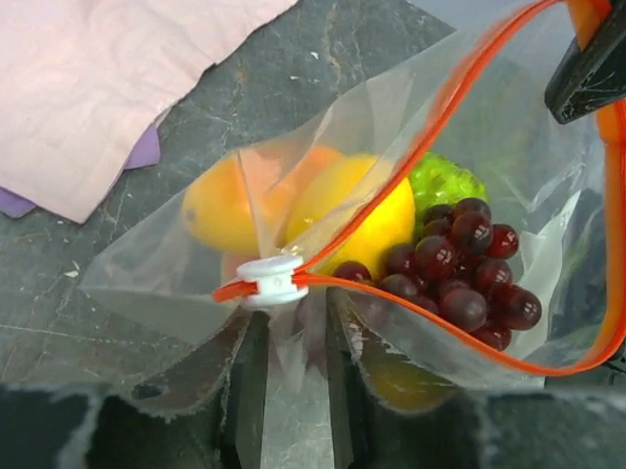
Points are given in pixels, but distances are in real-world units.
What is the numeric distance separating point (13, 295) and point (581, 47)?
34.3 centimetres

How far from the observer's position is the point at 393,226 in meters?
0.217

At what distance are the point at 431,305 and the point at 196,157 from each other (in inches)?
10.72

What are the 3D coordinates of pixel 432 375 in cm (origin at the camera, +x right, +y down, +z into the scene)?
(2.1, 2.4, 8.2)

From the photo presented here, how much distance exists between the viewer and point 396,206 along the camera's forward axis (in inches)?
8.58

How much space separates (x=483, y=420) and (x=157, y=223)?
34.7 cm

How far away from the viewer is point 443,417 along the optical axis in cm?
4.1

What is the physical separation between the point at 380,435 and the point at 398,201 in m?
0.160

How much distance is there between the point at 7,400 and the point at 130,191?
0.356 metres

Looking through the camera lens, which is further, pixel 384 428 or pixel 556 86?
pixel 556 86

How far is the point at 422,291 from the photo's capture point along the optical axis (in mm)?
197

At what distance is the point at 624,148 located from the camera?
0.199 meters

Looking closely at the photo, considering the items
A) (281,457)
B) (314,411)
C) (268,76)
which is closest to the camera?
(281,457)

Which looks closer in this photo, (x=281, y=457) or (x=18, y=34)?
(x=281, y=457)

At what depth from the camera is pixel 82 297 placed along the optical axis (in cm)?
31.7

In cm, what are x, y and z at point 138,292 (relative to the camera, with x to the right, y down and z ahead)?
(-12.4, 4.1, 32.9)

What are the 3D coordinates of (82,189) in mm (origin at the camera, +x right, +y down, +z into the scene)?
(-172, -33, 346)

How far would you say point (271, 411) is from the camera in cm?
32.0

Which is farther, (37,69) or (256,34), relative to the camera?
(256,34)

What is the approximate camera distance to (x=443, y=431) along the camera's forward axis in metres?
0.043

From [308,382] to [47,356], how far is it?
6.83 inches

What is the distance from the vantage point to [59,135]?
35.8cm

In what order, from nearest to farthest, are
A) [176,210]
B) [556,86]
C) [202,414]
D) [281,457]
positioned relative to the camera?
1. [202,414]
2. [556,86]
3. [281,457]
4. [176,210]
